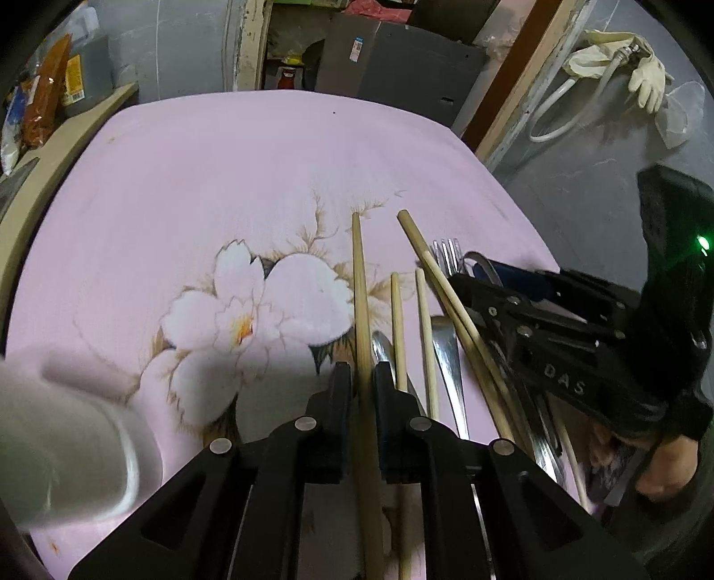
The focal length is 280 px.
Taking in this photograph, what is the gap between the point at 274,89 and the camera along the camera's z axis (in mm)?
1102

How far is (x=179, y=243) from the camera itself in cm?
13.2

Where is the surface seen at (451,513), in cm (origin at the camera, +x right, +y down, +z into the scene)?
(2.0, 4.5, 4.3)

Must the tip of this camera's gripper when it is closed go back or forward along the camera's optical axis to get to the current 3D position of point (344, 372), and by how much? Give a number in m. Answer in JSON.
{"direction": "back", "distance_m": 0.022}

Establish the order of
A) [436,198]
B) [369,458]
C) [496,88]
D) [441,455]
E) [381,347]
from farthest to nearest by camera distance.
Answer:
[496,88], [436,198], [381,347], [369,458], [441,455]

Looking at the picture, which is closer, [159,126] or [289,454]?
[289,454]

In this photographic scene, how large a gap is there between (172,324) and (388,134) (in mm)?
259

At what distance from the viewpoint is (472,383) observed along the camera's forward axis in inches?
5.60

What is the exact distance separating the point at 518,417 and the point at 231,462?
149 millimetres

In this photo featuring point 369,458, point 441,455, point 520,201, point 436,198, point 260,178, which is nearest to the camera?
point 441,455

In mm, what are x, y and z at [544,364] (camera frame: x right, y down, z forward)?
(80, 27, 96)

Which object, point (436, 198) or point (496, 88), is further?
point (496, 88)

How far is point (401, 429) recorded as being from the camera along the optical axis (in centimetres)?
7.7

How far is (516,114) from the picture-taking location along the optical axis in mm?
560

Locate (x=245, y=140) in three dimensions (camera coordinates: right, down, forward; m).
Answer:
(-0.094, -0.134, 0.186)

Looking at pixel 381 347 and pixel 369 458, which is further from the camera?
pixel 381 347

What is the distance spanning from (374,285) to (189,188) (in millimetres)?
143

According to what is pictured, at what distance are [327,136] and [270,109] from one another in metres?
0.075

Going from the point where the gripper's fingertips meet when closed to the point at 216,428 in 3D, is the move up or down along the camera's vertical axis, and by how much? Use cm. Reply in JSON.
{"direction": "down", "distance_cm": 2.0}

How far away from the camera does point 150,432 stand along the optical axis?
0.283 ft

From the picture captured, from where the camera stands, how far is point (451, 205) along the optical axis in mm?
211

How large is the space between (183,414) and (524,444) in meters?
0.180

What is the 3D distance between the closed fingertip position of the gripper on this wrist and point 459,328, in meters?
0.067

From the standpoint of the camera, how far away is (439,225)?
195 millimetres

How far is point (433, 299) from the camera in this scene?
16.3cm

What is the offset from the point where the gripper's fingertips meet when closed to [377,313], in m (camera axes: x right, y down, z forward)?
(0.010, -0.028, 0.018)

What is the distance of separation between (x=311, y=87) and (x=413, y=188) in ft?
4.521
